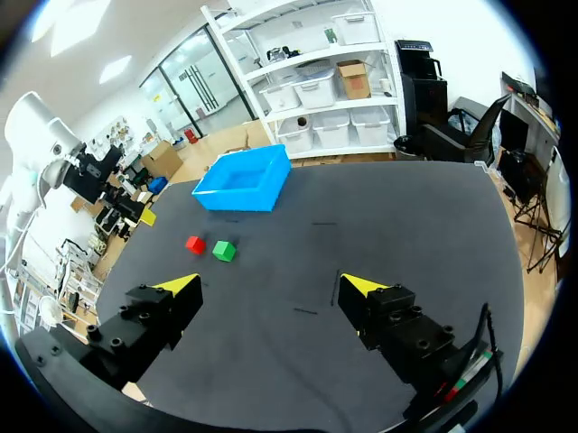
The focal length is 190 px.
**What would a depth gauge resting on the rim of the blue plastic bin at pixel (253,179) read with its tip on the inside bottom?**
0.07 m

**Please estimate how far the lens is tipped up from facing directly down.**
44 degrees

